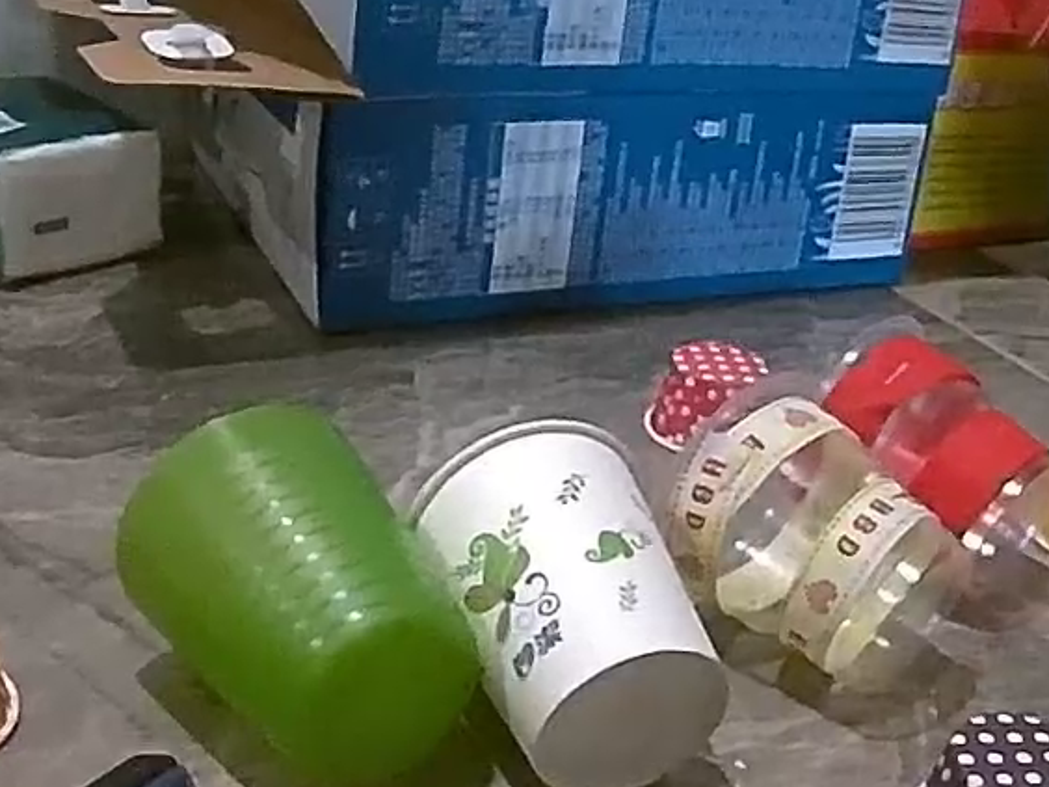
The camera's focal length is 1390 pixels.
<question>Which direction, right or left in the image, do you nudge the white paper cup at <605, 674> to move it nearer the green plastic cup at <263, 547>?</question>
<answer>left</answer>
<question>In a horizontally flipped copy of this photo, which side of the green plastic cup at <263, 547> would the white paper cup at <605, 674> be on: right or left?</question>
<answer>left</answer>
